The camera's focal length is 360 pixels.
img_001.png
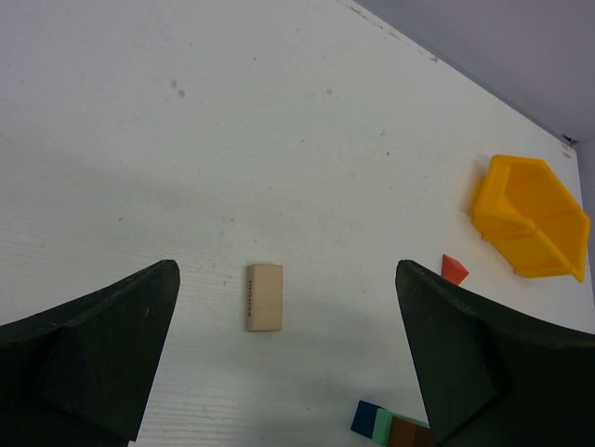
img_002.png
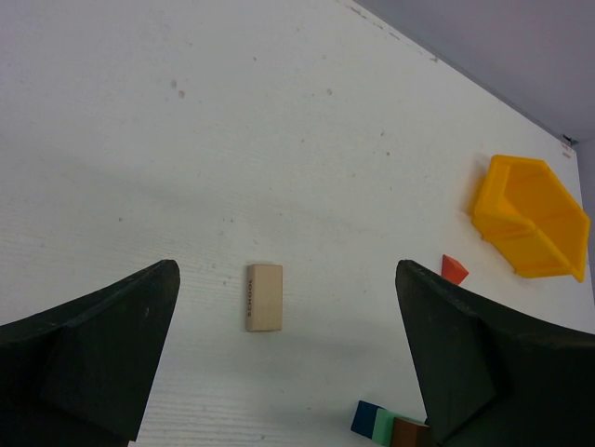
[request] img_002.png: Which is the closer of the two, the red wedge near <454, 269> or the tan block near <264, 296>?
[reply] The tan block.
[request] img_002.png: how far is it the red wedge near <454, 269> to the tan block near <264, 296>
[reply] 275 millimetres.
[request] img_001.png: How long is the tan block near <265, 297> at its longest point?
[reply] 59 millimetres.
